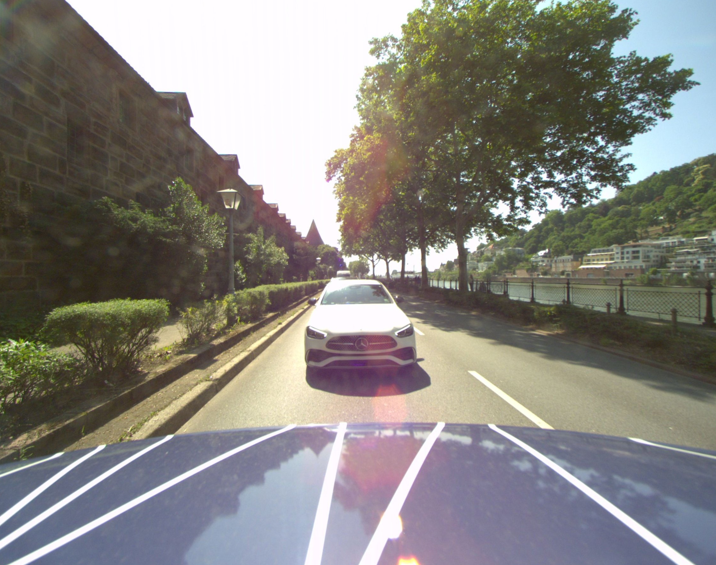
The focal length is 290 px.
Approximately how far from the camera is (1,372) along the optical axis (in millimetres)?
2181

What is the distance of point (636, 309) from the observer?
34.3ft

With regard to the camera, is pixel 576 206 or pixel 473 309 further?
pixel 576 206

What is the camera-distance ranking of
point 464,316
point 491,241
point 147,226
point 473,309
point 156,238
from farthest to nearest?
point 491,241
point 473,309
point 464,316
point 156,238
point 147,226

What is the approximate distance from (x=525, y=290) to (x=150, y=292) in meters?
17.7

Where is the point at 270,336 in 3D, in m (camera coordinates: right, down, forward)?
(-2.24, 1.37, 7.24)

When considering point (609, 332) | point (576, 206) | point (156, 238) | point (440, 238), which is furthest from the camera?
point (440, 238)

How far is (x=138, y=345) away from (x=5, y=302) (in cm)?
609

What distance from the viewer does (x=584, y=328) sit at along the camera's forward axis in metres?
7.52

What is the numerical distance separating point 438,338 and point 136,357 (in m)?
6.49

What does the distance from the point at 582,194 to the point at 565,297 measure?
8.83 metres

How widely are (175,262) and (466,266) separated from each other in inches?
672

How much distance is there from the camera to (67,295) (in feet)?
24.7

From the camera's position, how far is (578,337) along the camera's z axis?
763cm

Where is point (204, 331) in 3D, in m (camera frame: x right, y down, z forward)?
(-2.80, 0.89, 5.11)

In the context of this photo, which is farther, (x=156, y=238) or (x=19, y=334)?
(x=156, y=238)

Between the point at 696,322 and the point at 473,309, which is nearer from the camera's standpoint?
the point at 696,322

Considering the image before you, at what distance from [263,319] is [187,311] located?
4.33 metres

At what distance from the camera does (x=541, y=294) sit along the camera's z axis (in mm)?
15515

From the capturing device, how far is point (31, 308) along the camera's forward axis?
22.1 ft

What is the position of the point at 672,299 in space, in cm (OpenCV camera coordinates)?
(964, 52, 942)

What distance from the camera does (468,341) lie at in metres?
7.55

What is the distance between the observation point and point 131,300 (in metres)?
8.55
